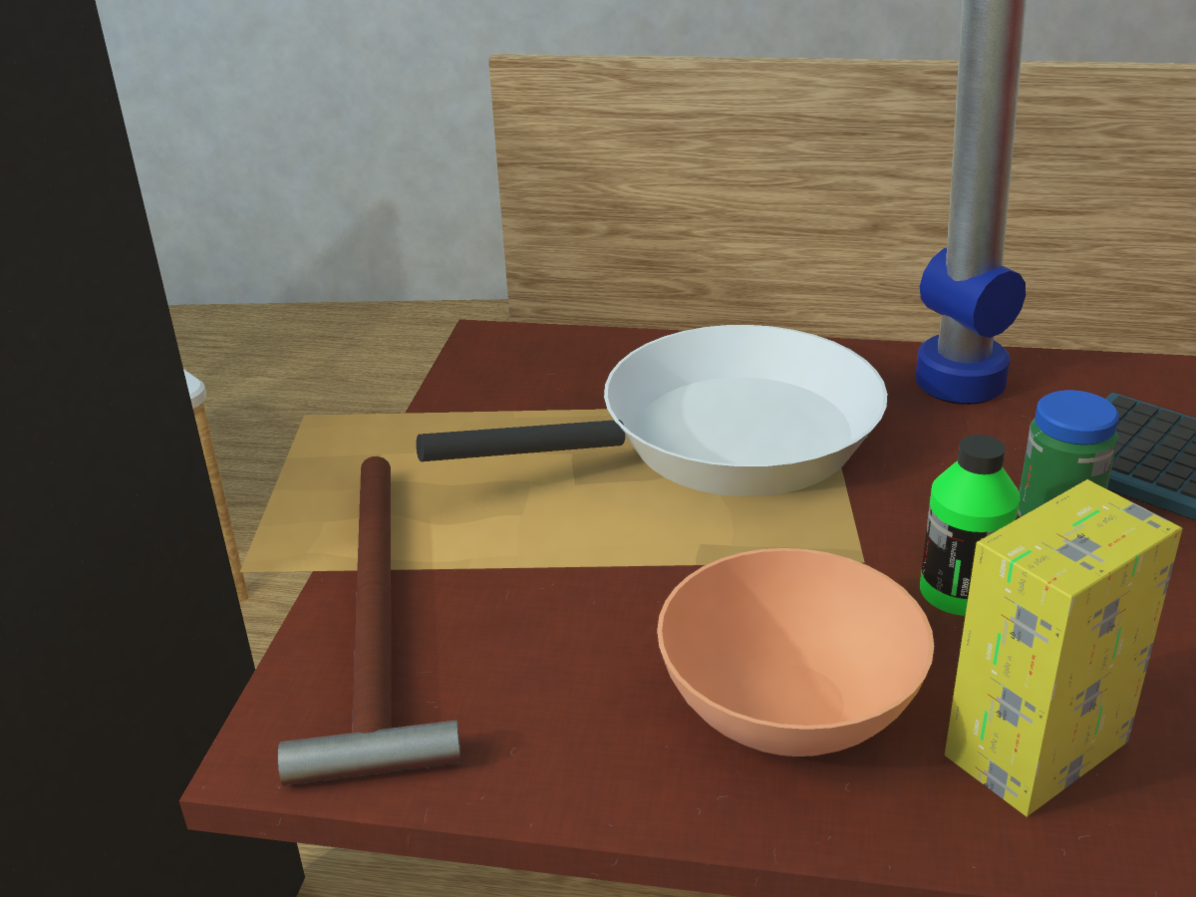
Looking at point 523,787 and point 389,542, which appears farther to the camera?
point 389,542

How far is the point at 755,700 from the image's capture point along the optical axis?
850 mm

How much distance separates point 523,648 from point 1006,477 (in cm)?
35.2

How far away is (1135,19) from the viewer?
3.067 metres

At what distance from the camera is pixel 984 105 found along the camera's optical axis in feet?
3.354

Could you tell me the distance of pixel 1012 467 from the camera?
42.26 inches

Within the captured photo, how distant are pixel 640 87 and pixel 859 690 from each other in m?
0.800

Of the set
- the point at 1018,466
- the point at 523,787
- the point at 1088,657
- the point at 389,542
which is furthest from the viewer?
the point at 1018,466

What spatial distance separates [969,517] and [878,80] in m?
0.657

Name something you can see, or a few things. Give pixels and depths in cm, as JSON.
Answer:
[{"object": "bottle", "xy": [965, 519], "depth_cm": 87.7}, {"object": "bowl", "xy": [794, 649], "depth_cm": 88.5}]

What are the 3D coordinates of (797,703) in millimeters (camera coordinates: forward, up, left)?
(846, -166, -130)

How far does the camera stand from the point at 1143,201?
4.543ft

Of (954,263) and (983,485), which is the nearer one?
(983,485)

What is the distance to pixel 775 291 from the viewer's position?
1517mm

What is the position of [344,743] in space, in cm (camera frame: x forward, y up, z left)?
(80.0, -18.2, 15.6)

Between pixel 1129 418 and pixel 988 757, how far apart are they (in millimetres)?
445

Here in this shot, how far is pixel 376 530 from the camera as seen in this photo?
3.242 feet

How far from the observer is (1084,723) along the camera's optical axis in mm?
757
